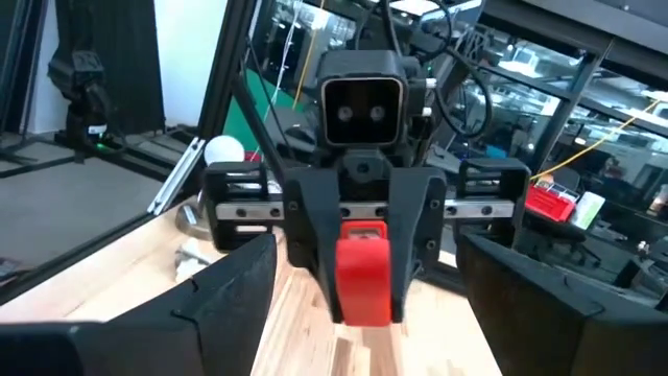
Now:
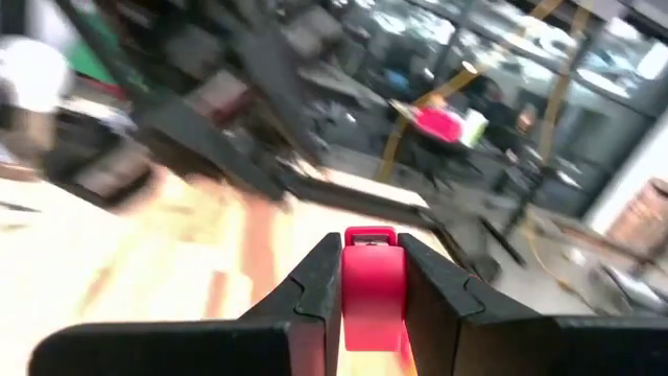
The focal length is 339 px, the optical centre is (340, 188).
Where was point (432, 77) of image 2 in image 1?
[534, 151]
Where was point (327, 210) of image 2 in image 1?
[438, 292]
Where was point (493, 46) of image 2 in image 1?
[611, 122]
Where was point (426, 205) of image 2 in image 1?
hidden
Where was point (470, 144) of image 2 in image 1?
[581, 224]
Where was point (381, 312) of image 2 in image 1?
moved
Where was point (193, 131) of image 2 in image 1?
hidden
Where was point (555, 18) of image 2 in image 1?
out of view
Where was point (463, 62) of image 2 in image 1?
[576, 138]
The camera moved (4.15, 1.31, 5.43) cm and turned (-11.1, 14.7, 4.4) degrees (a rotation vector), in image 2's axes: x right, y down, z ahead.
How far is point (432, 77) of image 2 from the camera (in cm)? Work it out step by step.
Match in image 1: (534, 151)
Lens distortion: small
With the camera's turn undone = (534, 151) rotated by (11.1, -14.7, -4.4) degrees = (431, 79)
Parallax in y = 79 − 77 = 2 px, too small to triangulate
Depth by eye ≈ 362.8 cm
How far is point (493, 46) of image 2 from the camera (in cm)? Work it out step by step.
Match in image 1: (611, 122)
Lens distortion: small
With the camera's turn undone = (611, 122) rotated by (11.1, -14.7, -4.4) degrees = (494, 50)
Parallax in y = 50 − 46 = 4 px, too small to triangulate
Depth by eye ≈ 352.7 cm
